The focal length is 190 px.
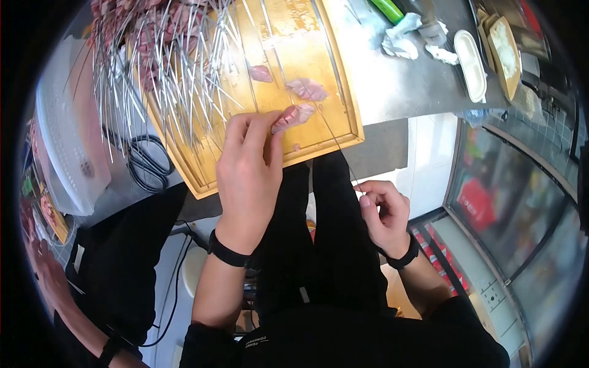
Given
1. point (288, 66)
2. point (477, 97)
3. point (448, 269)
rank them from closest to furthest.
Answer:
point (288, 66), point (477, 97), point (448, 269)

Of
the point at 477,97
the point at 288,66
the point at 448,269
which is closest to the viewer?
the point at 288,66

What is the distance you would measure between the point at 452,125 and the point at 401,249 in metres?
1.452

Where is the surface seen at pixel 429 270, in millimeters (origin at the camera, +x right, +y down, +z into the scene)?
(220, 147, 259)

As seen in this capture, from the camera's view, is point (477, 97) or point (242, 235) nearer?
point (242, 235)

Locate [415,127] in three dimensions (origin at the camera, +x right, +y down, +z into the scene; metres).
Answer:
(0.755, -0.420, 1.094)

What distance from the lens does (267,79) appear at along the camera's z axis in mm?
190

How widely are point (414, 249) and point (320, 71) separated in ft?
0.975

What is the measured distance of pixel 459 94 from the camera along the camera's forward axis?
241 millimetres

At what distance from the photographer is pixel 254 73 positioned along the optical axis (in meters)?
0.180

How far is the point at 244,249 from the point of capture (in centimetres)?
20.3

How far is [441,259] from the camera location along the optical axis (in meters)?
1.290

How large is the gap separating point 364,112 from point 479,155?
1.477 m

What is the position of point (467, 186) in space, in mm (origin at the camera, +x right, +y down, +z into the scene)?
(1422, -16, 1209)

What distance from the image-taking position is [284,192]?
631mm

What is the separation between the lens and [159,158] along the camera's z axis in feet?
0.724

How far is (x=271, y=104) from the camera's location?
0.212 meters

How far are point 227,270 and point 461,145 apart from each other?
172.4 centimetres

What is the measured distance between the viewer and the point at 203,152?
225 millimetres

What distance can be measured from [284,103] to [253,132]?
7.0 centimetres

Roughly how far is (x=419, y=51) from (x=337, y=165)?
0.535 meters

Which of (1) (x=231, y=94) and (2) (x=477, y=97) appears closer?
(1) (x=231, y=94)

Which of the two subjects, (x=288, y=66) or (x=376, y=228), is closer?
(x=288, y=66)
